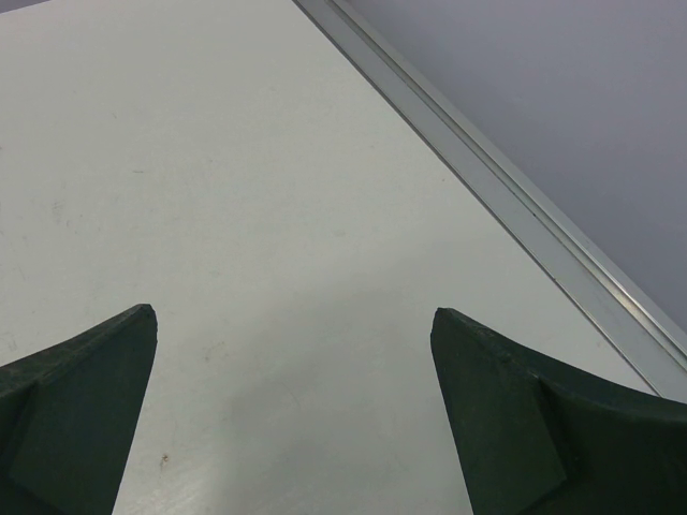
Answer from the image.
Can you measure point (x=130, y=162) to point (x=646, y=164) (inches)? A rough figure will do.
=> Approx. 12in.
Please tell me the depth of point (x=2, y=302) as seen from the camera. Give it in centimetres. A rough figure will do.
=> Approx. 24cm.
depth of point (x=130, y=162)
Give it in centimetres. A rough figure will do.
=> Approx. 30cm.
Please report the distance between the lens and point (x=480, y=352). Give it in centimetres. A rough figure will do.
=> Approx. 11cm.
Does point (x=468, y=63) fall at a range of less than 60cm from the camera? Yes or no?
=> Yes.
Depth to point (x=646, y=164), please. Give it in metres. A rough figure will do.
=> Approx. 0.28m.
